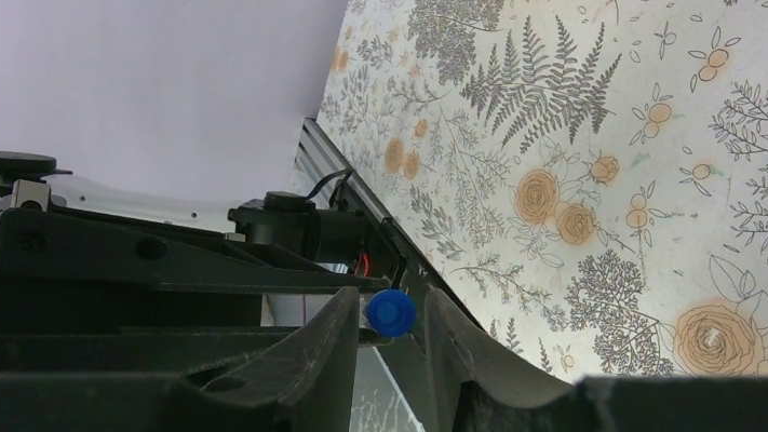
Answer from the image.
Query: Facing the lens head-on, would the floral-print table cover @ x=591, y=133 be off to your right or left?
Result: left
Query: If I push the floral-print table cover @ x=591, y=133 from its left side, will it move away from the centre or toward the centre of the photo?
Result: away from the centre
